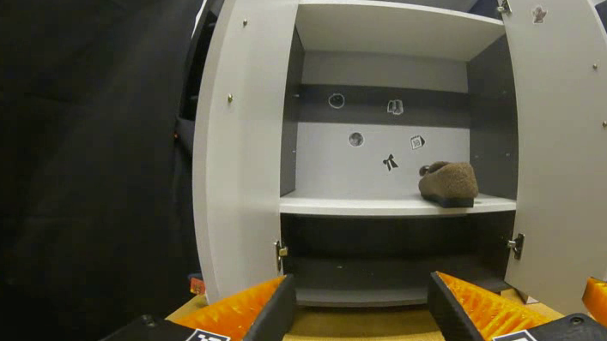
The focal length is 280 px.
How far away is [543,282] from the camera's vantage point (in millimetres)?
337

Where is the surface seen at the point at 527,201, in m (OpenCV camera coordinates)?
(0.450, 0.082, 0.421)

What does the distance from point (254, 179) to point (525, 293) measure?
590mm

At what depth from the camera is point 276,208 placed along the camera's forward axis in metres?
0.496

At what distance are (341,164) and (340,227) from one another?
20.1 centimetres

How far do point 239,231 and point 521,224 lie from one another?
54.4cm

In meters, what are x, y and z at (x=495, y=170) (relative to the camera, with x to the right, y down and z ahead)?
(0.463, 0.004, 0.549)

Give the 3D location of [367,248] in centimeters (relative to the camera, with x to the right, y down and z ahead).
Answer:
(17.3, 25.9, 74.7)

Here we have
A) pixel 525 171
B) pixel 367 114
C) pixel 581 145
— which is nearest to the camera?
pixel 581 145

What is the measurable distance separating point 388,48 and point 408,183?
1.459ft

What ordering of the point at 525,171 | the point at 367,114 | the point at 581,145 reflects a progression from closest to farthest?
the point at 581,145, the point at 525,171, the point at 367,114

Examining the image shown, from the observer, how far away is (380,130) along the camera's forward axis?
702 millimetres

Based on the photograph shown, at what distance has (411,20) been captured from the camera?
1.693ft

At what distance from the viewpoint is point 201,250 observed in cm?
24.5

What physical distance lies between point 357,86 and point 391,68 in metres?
0.116

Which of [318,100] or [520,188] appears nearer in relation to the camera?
[520,188]

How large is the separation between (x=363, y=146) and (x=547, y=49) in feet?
1.733

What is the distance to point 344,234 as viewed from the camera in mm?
756

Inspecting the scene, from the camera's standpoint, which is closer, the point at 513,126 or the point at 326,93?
the point at 513,126

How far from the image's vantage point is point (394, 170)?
70.5cm

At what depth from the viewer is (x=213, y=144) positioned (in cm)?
25.2

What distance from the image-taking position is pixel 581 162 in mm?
265

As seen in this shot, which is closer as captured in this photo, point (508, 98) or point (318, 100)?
point (508, 98)
